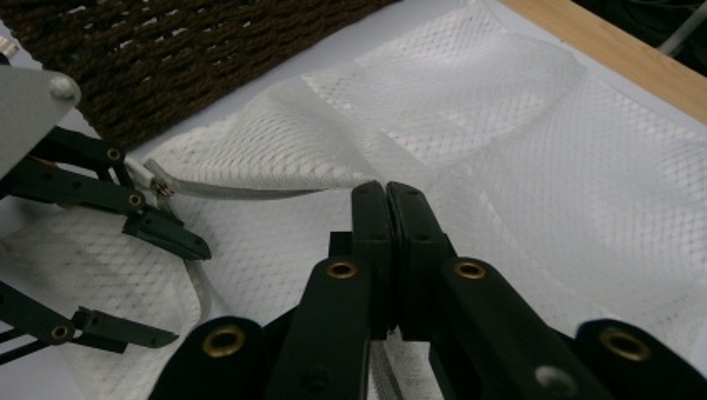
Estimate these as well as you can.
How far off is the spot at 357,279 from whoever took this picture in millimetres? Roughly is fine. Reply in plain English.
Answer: I'd say 71 millimeters.
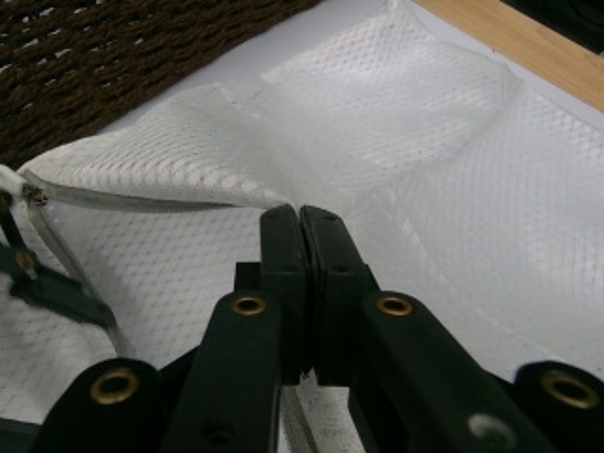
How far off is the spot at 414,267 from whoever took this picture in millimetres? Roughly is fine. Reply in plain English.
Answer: I'd say 235 millimeters.
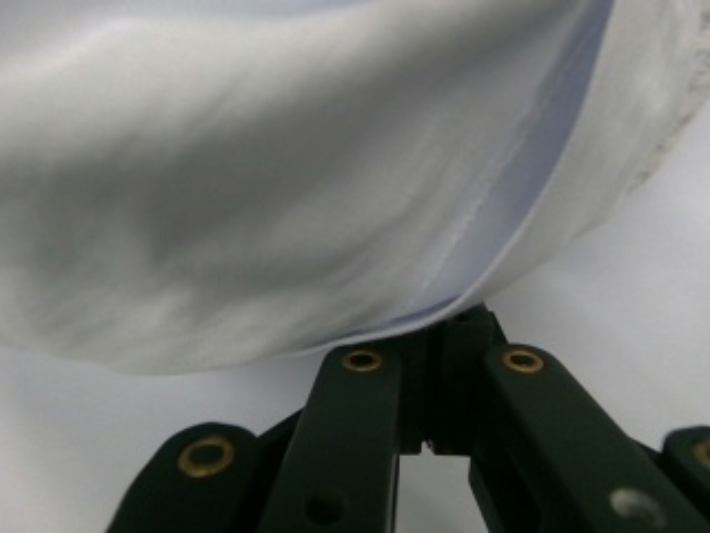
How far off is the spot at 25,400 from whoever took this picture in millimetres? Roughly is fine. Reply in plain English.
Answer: I'd say 116 millimeters.
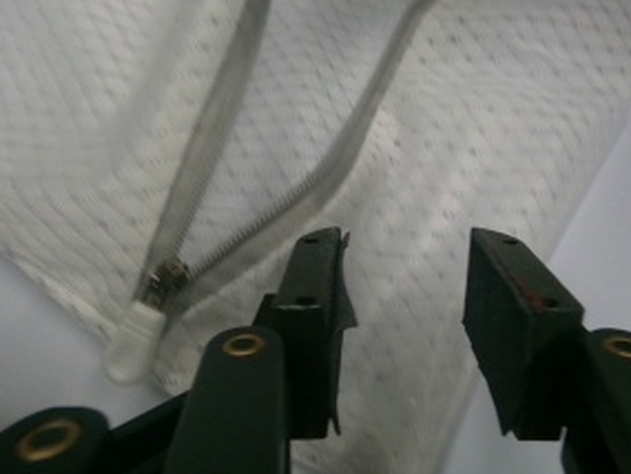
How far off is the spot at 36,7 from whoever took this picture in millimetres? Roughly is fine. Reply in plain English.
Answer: I'd say 163 millimeters.
